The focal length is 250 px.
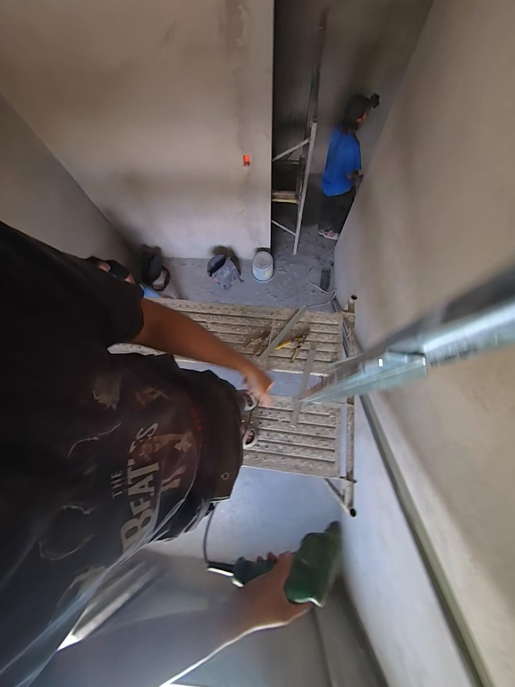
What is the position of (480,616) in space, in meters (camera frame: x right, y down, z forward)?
(0.865, 1.059, 0.977)

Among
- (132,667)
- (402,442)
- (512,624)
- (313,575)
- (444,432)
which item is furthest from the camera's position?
(402,442)

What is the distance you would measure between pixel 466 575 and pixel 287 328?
138.1 cm

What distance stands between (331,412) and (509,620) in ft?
3.081

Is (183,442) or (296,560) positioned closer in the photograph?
(183,442)

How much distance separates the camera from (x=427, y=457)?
139.8 cm

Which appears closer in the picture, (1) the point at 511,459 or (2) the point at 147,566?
(2) the point at 147,566

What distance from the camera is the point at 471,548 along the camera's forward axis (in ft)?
3.544

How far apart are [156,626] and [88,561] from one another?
0.998 feet

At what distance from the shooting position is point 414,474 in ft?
4.739

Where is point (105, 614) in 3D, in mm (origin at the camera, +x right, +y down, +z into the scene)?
(-248, 443, 411)

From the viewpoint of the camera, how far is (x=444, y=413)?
4.478ft

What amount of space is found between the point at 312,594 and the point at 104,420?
1.506 feet

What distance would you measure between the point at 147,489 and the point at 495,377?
148.9 cm

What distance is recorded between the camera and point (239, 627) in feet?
1.300

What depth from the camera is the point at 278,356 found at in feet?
5.010

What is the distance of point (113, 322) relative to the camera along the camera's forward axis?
299 mm

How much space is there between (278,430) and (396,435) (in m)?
0.832

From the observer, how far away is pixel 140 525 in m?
0.295

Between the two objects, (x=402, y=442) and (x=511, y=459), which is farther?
(x=402, y=442)

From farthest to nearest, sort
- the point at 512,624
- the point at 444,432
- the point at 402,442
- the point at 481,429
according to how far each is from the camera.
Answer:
1. the point at 402,442
2. the point at 444,432
3. the point at 481,429
4. the point at 512,624

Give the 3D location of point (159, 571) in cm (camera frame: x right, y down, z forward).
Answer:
(-18.4, 42.8, 47.2)

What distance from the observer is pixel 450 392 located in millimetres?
1344
